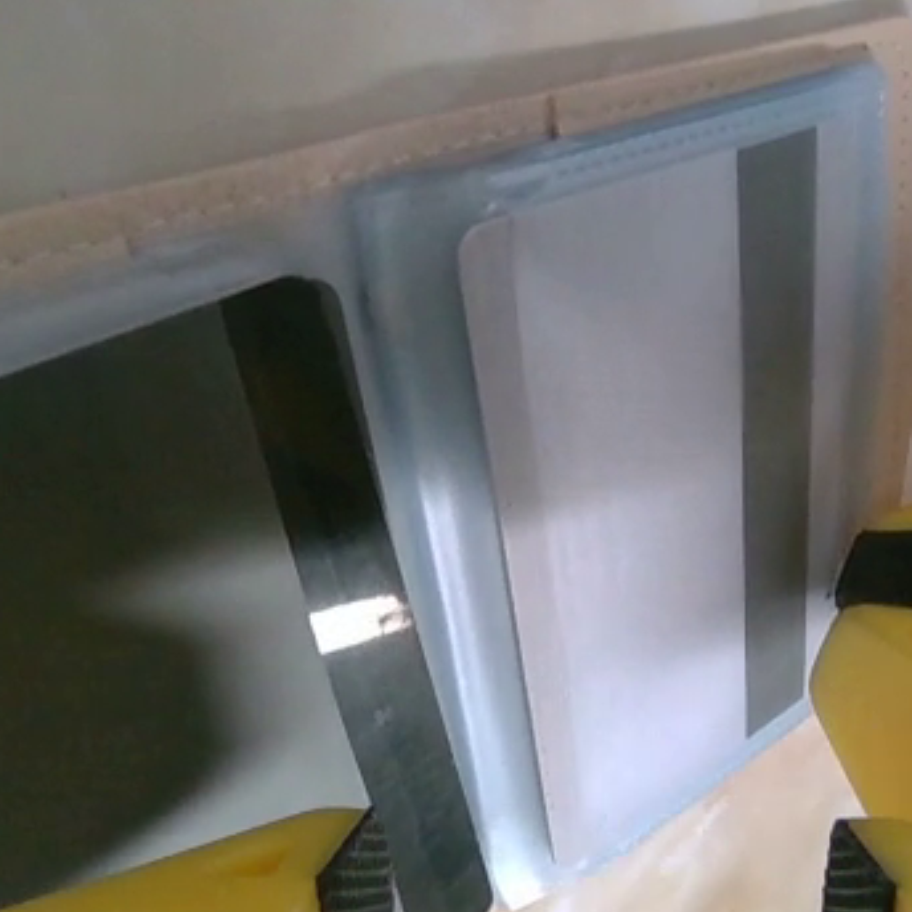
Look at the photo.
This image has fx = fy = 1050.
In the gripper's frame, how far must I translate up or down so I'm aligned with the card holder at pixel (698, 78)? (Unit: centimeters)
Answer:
The gripper should go 6.1 cm up.
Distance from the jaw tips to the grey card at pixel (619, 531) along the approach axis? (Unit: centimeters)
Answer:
4.2 cm from the fingertips.
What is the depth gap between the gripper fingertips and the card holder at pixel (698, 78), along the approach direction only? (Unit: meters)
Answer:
0.057 m.
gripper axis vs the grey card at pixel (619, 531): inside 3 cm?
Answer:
yes
